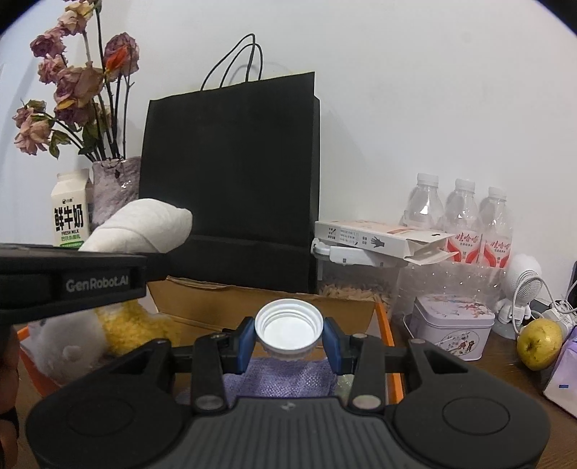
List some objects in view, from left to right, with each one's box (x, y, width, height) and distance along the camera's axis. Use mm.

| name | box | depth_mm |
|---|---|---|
| milk carton | [51, 169, 42, 79] | 324 |
| plush toy | [95, 300, 85, 56] | 177 |
| black paper bag | [140, 73, 180, 219] | 293 |
| purple cloth | [176, 358, 161, 48] | 190 |
| clear plastic bottle | [400, 173, 44, 56] | 343 |
| pink tin box | [409, 294, 86, 67] | 264 |
| clear plastic bottle | [441, 179, 42, 85] | 335 |
| clear plastic bottle | [478, 187, 35, 80] | 314 |

